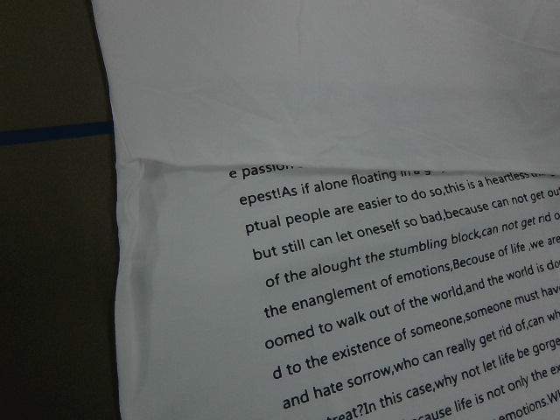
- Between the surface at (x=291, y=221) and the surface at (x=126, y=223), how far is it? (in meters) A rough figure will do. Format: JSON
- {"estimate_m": 0.12}
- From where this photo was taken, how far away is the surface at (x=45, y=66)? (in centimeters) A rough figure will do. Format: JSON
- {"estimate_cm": 30}
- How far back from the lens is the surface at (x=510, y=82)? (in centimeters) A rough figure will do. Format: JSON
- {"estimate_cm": 41}
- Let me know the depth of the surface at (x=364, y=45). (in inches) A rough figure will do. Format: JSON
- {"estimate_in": 15}
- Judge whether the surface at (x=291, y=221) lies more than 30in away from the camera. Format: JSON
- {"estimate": false}
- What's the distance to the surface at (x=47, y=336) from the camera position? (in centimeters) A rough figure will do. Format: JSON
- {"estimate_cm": 27}
